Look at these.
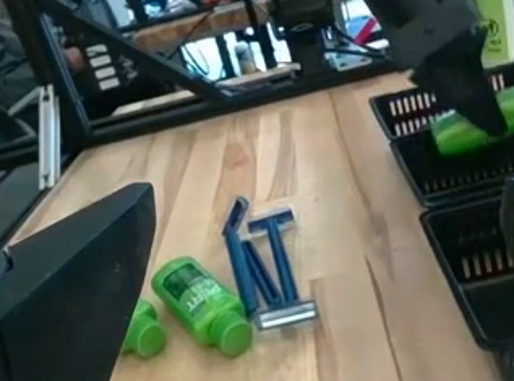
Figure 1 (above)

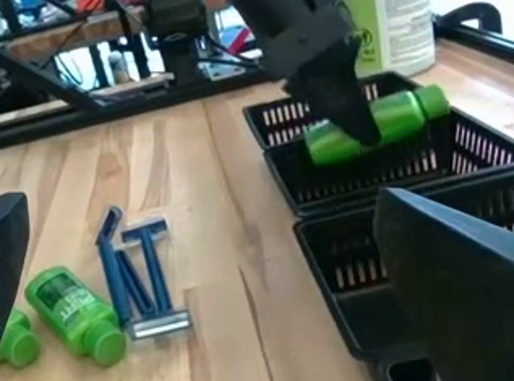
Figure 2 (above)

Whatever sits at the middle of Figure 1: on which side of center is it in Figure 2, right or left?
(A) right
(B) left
(B) left
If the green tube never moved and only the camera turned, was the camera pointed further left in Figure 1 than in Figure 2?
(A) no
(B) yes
(B) yes
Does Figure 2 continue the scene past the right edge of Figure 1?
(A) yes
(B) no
(A) yes
